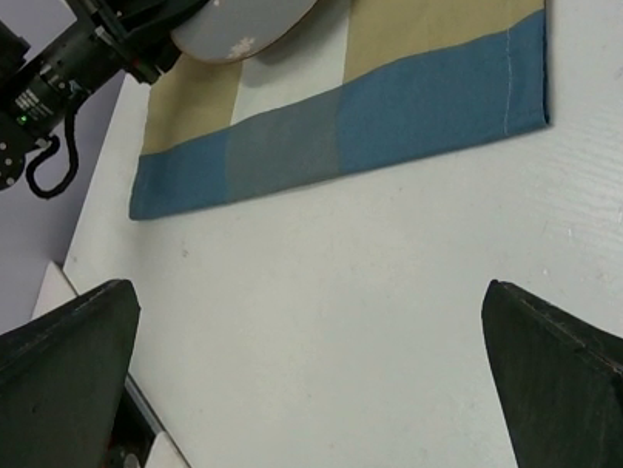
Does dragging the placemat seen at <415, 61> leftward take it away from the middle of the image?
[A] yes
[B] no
[B] no
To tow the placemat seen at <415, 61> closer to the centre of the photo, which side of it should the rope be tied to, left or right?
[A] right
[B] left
[B] left
